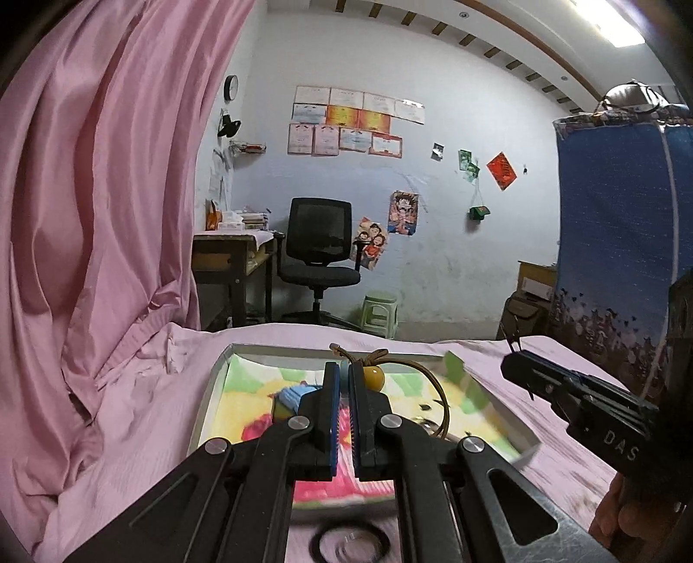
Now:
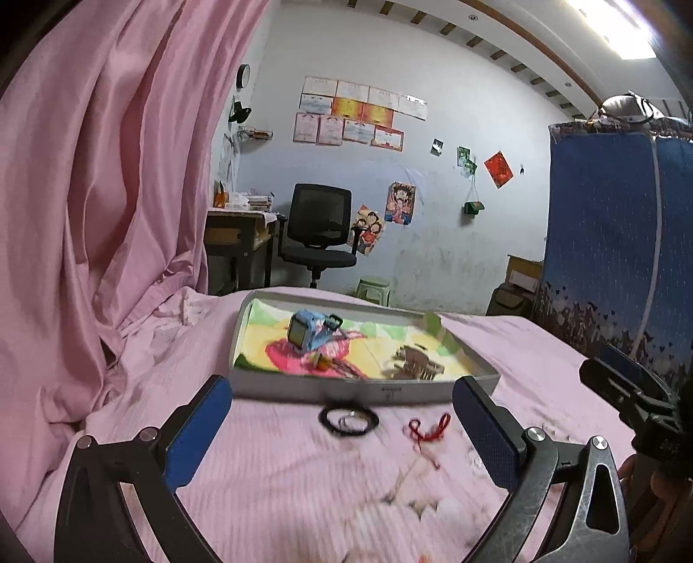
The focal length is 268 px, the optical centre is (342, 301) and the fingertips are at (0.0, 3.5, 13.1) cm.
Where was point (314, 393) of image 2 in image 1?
[305, 515]
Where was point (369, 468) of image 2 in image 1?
out of view
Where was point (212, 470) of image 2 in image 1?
out of view
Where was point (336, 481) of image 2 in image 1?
out of view
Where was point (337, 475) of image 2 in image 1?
out of view
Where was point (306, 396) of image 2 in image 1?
[294, 518]
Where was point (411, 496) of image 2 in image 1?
out of view
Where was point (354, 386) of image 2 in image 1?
[357, 508]
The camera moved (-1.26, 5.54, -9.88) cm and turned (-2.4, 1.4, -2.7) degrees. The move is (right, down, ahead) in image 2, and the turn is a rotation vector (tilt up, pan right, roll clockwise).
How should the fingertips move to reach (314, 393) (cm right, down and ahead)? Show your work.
Same point in image 1: (305, 515)
Lens distortion: too large to triangulate
Estimated depth ≈ 24.5 cm
Right of the camera ≈ -2.7 cm
Down from the camera ≈ 8.8 cm
From the fingertips = (right, down, depth) - fingertips = (-2.7, 8.8, 24.5) - (0.0, 3.5, 13.1) = (-2.7, 5.3, 11.4) cm
Between the fingers? no
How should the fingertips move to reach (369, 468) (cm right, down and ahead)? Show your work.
Same point in image 1: out of view, so can't triangulate
Estimated depth ≈ 16.6 cm
Right of the camera ≈ 2.0 cm
Down from the camera ≈ 12.1 cm
From the fingertips = (right, down, depth) - fingertips = (2.0, 12.1, 16.6) - (0.0, 3.5, 13.1) = (2.0, 8.6, 3.5) cm
Between the fingers? no
